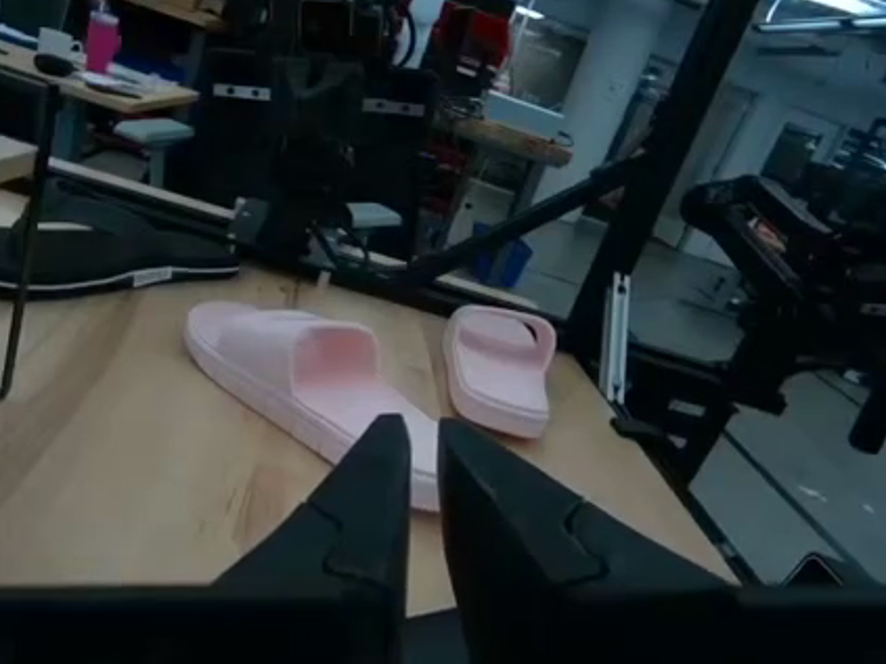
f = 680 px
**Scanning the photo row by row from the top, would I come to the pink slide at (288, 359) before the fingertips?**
Yes

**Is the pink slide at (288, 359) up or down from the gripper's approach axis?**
Down

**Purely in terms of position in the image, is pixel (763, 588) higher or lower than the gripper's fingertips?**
Lower

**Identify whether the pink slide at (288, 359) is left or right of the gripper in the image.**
Left

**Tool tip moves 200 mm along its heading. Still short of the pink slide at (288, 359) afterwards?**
Yes

